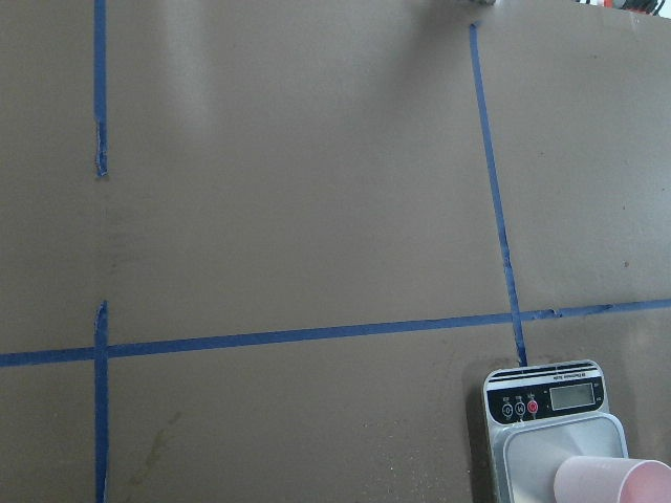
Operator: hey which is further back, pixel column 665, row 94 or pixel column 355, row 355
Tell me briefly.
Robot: pixel column 665, row 94
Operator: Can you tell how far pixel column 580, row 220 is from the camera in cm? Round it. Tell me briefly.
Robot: Estimated at 57cm.
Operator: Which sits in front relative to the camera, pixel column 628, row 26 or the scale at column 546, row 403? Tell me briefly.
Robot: the scale at column 546, row 403
